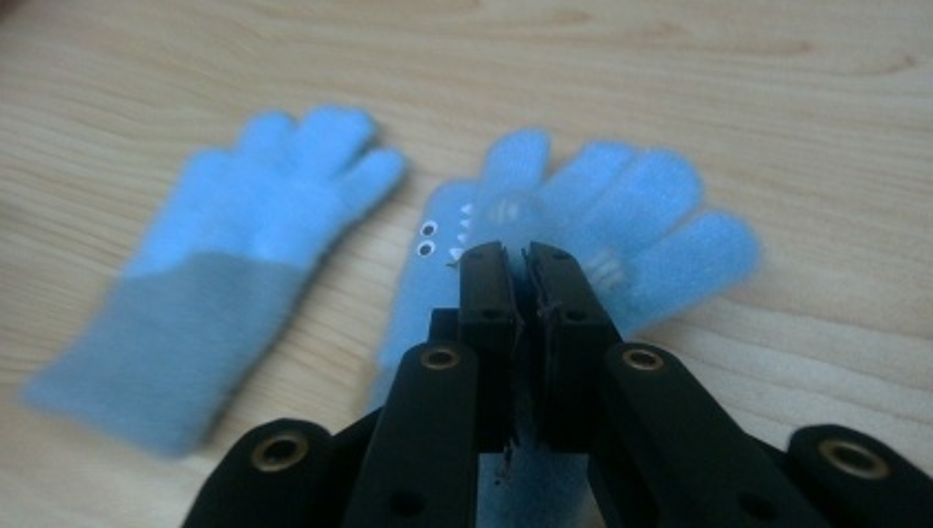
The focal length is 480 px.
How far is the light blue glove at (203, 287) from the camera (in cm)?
15.1
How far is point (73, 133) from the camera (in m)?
0.21
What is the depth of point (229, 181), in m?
0.17
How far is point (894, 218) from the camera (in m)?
0.14
